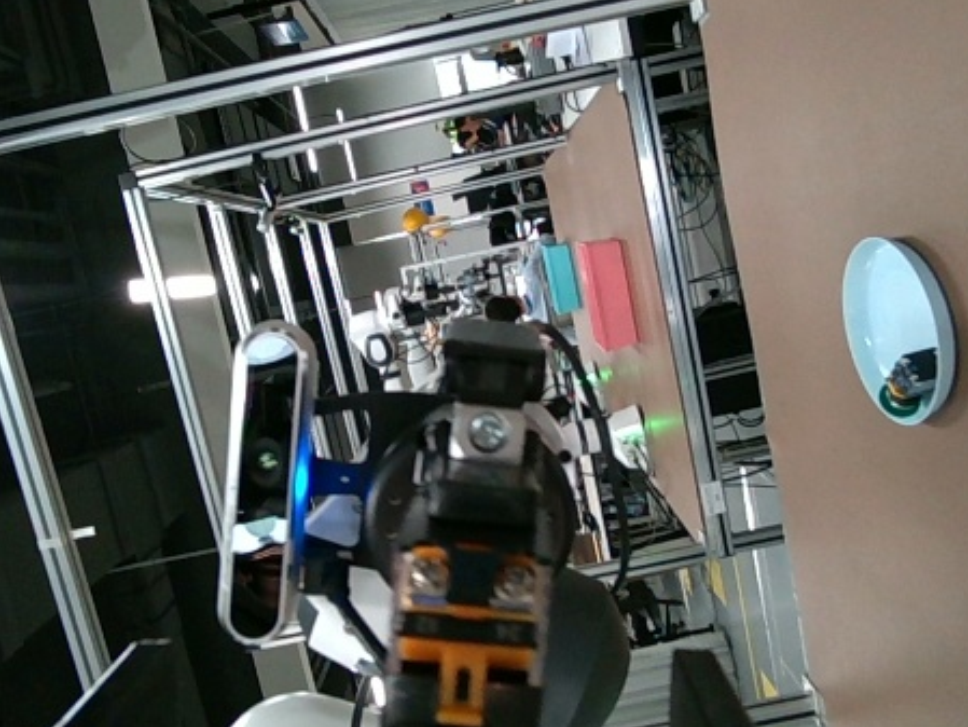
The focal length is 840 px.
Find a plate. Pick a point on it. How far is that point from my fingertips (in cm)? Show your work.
Where the fingertips would meet: at (431, 665), depth: about 16.4 cm
Plate: at (895, 298), depth: about 78.2 cm
Forward = object depth - fingertip depth = 78.2 - 16.4 = 61.8 cm
Right of the fingertips: about 39.6 cm
Down from the fingertips: about -11.9 cm
Straight-line distance = sqrt(forward^2 + right^2 + down^2) = sqrt(61.8^2 + 39.6^2 + (-11.9)^2) = 74.4 cm
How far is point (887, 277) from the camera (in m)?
0.793
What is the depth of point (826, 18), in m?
0.839
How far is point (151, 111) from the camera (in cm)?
130.0
